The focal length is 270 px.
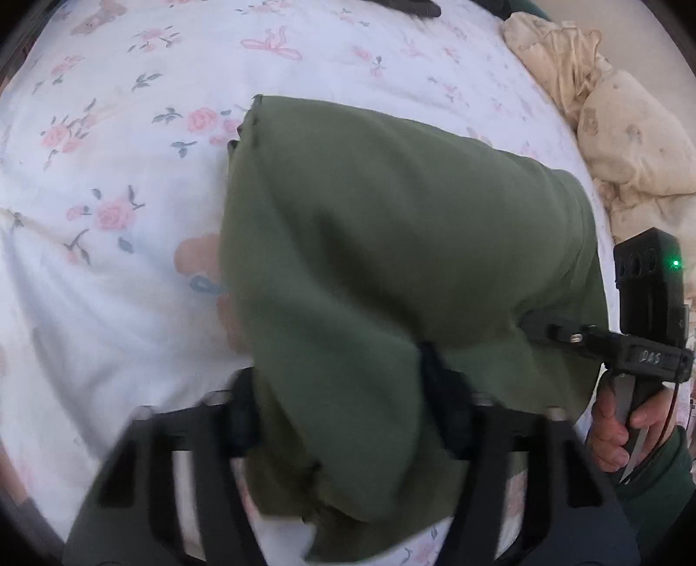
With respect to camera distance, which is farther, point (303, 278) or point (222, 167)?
point (222, 167)

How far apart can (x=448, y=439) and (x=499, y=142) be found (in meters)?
0.293

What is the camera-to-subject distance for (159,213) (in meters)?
0.098

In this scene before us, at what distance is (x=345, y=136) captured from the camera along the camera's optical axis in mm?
87

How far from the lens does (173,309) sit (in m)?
0.095

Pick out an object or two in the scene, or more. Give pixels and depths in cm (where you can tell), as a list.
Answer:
- beige crumpled blanket (609,122)
- floral bedsheet (108,196)
- folded olive green pants (391,270): 9.3 cm

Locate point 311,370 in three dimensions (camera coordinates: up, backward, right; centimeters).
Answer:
(-2.9, -8.1, -1.2)

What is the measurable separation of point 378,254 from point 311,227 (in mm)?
24

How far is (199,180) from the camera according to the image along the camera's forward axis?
0.356ft

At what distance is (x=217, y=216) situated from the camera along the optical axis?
0.362 feet

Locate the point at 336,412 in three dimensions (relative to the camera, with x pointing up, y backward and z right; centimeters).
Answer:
(-4.2, -7.8, -0.4)

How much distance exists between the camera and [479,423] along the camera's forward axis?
65mm

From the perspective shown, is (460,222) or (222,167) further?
(222,167)

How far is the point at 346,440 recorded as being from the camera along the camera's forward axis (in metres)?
0.076

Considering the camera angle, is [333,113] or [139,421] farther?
[333,113]

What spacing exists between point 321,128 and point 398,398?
3.93 inches

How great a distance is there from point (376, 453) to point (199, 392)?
7.6 centimetres

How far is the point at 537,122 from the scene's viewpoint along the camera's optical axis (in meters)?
0.312
